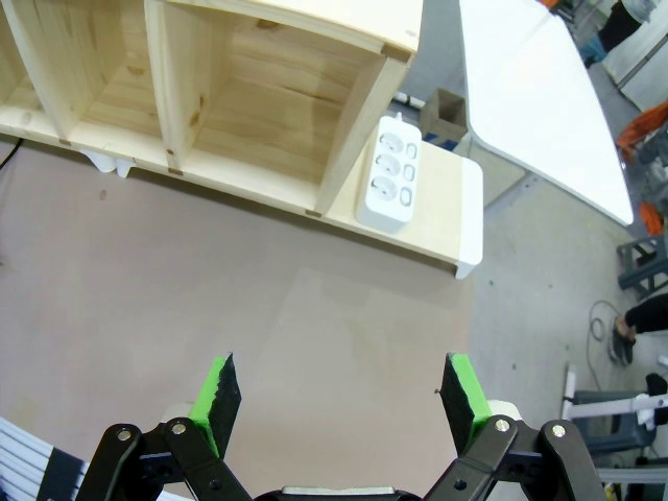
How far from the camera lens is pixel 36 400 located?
1.176 ft

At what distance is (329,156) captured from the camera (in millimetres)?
505

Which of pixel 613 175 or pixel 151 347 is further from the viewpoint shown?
pixel 613 175

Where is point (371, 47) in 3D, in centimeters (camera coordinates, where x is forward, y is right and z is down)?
(24.5, 2.6, -15.3)

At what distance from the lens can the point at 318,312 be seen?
508mm

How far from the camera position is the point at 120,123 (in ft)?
1.475

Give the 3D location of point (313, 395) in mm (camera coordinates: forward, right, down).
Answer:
(467, -28, 176)

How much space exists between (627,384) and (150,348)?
8.482 feet

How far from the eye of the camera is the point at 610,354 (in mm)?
1823

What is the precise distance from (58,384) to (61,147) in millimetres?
368

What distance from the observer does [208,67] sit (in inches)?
15.82

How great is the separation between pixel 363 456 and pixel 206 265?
1.083 feet

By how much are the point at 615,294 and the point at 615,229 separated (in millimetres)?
562

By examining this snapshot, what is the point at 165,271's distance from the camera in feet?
1.544

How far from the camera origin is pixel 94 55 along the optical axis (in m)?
0.398

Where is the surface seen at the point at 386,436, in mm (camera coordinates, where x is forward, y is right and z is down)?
(471, 70, 240)

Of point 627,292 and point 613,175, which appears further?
point 627,292

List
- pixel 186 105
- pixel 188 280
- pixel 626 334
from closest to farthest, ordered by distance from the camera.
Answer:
pixel 186 105 → pixel 188 280 → pixel 626 334

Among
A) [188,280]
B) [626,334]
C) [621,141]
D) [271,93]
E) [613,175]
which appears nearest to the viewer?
[188,280]

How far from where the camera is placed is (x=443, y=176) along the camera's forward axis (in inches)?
23.09

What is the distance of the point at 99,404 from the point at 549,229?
2278mm

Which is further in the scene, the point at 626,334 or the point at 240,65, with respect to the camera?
the point at 626,334

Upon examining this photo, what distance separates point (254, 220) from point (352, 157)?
0.703 feet
